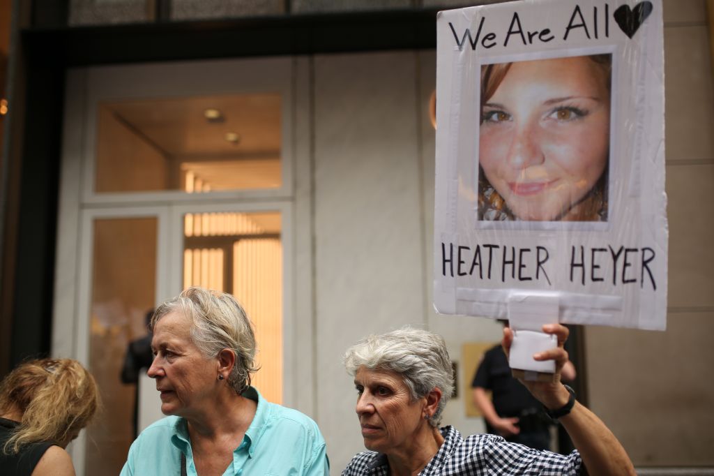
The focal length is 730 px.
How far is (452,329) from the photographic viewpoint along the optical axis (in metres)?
6.53

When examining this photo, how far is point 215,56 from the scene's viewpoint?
721 cm

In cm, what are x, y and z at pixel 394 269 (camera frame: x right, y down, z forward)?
(34, 29, 672)

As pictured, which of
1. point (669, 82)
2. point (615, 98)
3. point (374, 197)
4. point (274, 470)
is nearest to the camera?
point (615, 98)

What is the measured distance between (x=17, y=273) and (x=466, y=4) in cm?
472

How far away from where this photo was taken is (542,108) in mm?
2178

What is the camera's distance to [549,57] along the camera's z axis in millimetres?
2188

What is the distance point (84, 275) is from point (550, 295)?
235 inches

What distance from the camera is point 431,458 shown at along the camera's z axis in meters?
2.63

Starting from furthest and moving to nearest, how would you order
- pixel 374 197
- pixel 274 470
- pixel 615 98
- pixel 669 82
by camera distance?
1. pixel 374 197
2. pixel 669 82
3. pixel 274 470
4. pixel 615 98

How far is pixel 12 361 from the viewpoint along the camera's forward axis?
6355mm

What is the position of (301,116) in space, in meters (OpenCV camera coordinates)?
(-0.53, -1.17, 7.03)

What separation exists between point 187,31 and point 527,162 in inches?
204

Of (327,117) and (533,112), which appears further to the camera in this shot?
(327,117)

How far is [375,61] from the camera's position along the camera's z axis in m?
7.07

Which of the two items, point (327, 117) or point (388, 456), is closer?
point (388, 456)

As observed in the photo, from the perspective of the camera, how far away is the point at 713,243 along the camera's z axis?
564cm

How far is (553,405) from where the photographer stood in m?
1.97

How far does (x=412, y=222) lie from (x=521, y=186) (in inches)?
182

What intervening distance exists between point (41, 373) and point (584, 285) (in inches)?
83.1

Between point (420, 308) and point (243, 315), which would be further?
point (420, 308)

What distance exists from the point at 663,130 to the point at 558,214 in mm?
363

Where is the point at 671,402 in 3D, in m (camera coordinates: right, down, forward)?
(2.39, 1.25, 5.55)
